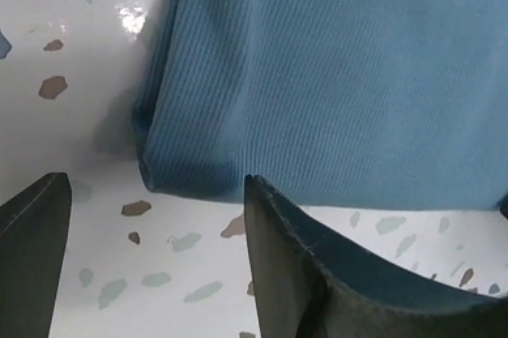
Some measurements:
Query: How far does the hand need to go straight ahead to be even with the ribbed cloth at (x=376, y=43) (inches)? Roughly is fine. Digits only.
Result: 2
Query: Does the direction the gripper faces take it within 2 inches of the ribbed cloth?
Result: no
